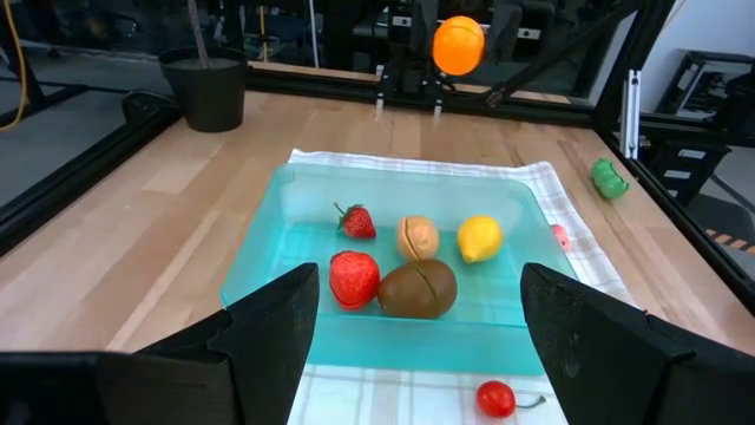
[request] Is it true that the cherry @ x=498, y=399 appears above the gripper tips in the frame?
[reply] No.
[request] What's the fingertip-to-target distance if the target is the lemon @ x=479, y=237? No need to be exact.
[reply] Around 11 in to the lemon @ x=479, y=237.
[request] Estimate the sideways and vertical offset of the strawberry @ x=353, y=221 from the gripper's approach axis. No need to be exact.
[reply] The in-plane displacement from the gripper axis to the strawberry @ x=353, y=221 amounts to 2 in left and 3 in down.
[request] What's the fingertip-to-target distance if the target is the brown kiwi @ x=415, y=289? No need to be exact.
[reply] Around 7 in to the brown kiwi @ x=415, y=289.
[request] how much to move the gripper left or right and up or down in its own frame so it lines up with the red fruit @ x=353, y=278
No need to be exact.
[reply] The sideways and vertical offset from the gripper's axis to the red fruit @ x=353, y=278 is 1 in left and 4 in down.
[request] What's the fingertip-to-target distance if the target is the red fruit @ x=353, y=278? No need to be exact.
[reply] Around 8 in to the red fruit @ x=353, y=278.
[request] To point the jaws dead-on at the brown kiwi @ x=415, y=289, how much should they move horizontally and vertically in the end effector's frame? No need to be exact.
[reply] It's 1 in right and 4 in down in the gripper's frame.
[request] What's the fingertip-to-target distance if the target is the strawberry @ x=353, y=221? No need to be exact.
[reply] Around 11 in to the strawberry @ x=353, y=221.
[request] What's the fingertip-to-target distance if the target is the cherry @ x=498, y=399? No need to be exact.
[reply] Around 8 in to the cherry @ x=498, y=399.
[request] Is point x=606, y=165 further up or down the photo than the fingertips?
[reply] Point x=606, y=165 is further up in the photo.
